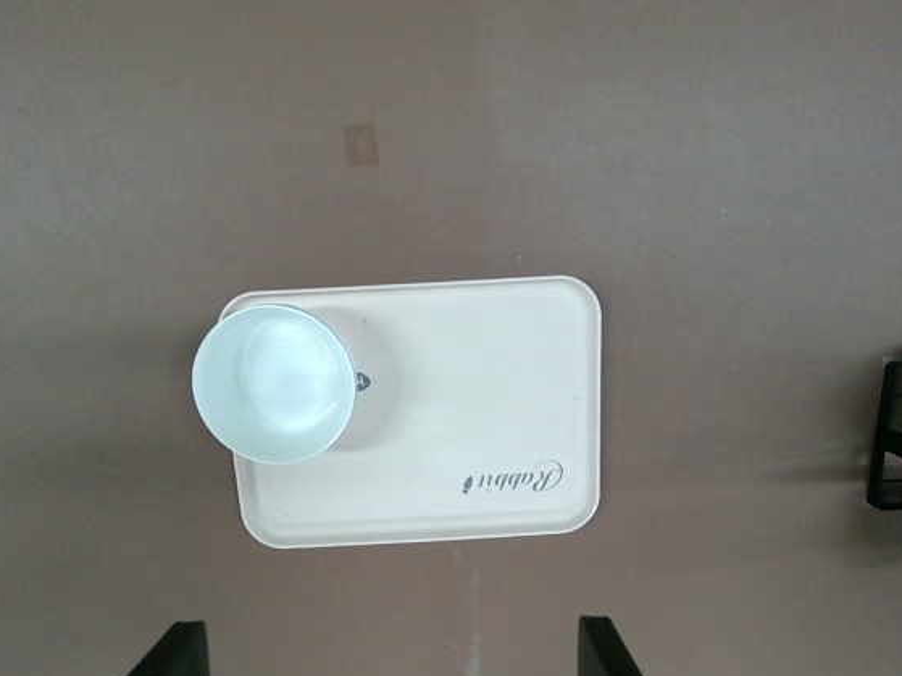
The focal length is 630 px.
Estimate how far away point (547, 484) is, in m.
0.539
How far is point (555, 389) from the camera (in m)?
0.520
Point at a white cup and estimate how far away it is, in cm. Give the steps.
Location: (275, 375)
Edges: (192, 383), (355, 383)
Span in the image = 355 - 192 = 163 px
Actual span ~ 11.7 cm
Distance from the camera = focal length * actual span / span in the image = 630 * 11.7 / 163 = 45.2 cm
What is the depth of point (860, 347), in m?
0.519
